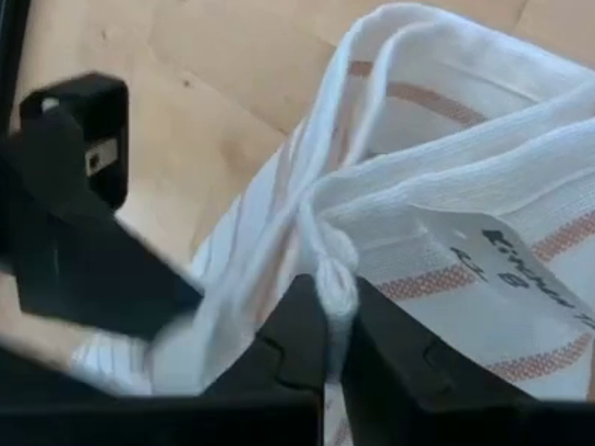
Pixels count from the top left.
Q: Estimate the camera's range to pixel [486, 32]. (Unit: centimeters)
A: About 16 cm
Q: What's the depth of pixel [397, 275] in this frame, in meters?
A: About 0.15 m
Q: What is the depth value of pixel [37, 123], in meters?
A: About 0.15 m
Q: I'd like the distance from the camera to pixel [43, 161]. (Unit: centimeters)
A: About 14 cm
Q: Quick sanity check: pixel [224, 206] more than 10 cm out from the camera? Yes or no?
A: Yes
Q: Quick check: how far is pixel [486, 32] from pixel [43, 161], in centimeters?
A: About 15 cm
